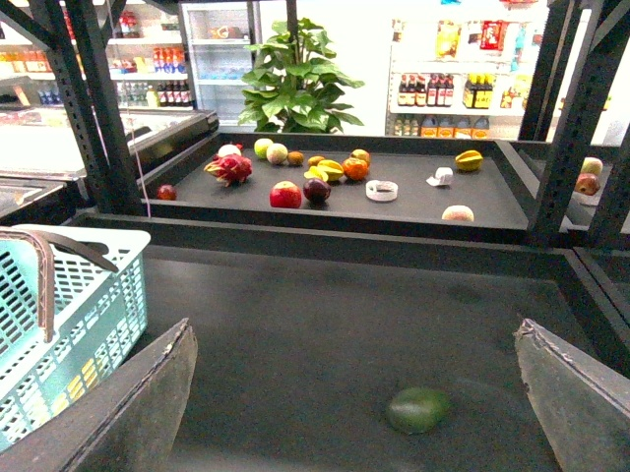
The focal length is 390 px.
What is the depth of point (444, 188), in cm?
125.6
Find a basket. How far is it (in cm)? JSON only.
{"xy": [49, 368], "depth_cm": 47.5}
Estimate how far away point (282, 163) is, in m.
1.479
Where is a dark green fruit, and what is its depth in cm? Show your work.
Pixel: (414, 412)
Edges: (386, 411), (448, 411)
Size in the image = 448 - 386 = 62 px
True size: about 8.6 cm
Depth = focal length * true size / size in the image = 390 * 8.6 / 62 = 54.1 cm
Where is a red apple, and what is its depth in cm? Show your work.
Pixel: (285, 196)
Edges: (270, 194), (301, 194)
Size in the image = 301 - 270 = 31 px
True size: about 9.0 cm
Depth = focal length * true size / size in the image = 390 * 9.0 / 31 = 113.2 cm
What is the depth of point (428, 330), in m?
0.717
